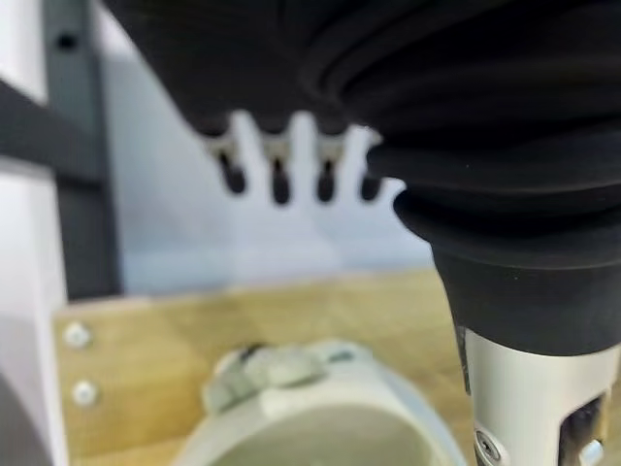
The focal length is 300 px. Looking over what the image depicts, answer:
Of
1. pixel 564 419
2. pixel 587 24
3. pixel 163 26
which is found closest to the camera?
pixel 587 24

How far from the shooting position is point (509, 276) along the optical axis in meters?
0.069

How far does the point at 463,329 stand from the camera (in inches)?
3.50

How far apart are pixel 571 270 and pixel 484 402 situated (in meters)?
0.051

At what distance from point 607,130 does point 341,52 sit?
46mm

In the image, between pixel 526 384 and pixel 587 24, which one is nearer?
pixel 587 24

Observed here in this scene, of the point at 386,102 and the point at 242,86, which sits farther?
the point at 242,86

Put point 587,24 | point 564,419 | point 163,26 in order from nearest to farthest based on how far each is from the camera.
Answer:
point 587,24 < point 163,26 < point 564,419

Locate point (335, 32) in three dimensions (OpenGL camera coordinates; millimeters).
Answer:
(3, 39, -54)

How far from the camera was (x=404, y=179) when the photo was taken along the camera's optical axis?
68 mm

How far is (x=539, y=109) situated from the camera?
50 mm

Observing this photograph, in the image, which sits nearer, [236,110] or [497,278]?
[497,278]

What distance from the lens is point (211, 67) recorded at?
0.075 meters

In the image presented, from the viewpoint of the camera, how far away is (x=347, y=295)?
22.9 centimetres

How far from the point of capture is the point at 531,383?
8.0 cm

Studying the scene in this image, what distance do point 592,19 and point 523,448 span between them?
4.17 inches

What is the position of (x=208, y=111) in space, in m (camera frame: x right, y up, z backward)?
(-0.034, 0.044, -0.096)

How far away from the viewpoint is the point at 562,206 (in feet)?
0.183

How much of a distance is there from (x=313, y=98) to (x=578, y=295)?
8.0 centimetres

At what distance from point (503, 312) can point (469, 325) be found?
0.013 meters

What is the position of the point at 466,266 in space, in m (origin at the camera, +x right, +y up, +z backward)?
(0.037, -0.004, -0.075)

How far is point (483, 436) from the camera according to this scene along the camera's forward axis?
0.327 ft

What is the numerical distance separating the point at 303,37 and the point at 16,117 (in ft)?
0.365
